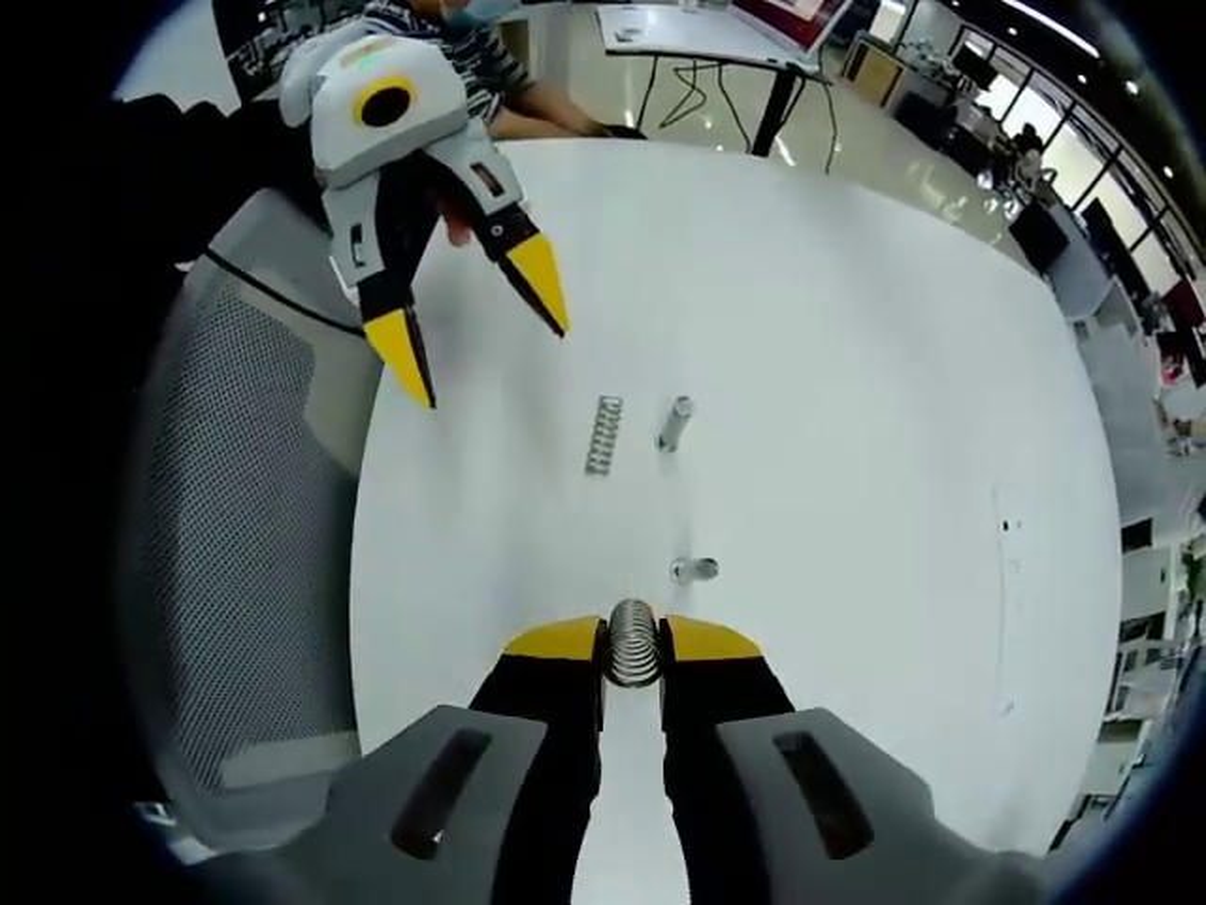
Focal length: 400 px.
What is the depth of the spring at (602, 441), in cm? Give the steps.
Actual size: about 5.4 cm
Edges: (596, 473), (612, 396)
Size in pixels = sqrt((612 - 596)^2 + (473 - 396)^2) = 79 px
Depth = focal length * actual size / size in pixels = 400 * 5.4 / 79 = 27.3 cm
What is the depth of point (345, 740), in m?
0.191
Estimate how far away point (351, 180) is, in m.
0.126
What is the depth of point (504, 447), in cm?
25.7
